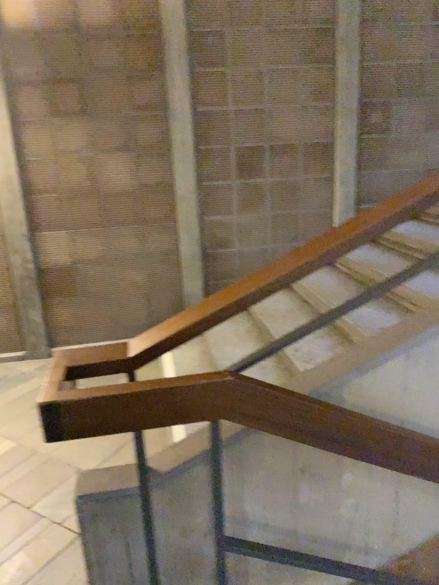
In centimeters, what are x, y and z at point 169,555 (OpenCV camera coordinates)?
(-16, 87, 156)

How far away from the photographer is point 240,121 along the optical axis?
11.4ft

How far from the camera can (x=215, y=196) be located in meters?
3.60

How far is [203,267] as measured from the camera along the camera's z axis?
12.2 ft

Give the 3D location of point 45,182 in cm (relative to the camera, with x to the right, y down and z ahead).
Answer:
(-120, -72, 338)

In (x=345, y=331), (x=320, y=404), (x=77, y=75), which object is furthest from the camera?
(x=77, y=75)

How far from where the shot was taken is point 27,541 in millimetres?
1932

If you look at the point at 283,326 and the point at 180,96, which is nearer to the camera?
the point at 283,326

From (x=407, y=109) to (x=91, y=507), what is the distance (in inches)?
134

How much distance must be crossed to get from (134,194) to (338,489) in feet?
8.28

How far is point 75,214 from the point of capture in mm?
3471

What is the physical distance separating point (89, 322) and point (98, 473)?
219cm

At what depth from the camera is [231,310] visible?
1.41 m

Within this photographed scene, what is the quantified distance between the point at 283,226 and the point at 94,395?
2764 mm

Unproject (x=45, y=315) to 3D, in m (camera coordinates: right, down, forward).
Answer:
(-1.29, 0.22, 3.62)

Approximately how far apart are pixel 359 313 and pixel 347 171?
151 cm

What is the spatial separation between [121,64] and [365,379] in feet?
8.93

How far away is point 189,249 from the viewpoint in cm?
365

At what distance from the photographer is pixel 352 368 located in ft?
4.93

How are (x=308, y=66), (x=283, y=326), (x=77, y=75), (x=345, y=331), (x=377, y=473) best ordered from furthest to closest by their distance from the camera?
(x=308, y=66), (x=77, y=75), (x=283, y=326), (x=345, y=331), (x=377, y=473)

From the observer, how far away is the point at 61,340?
367 cm

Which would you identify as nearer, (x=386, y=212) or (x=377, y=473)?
(x=386, y=212)

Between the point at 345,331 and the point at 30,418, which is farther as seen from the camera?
the point at 30,418
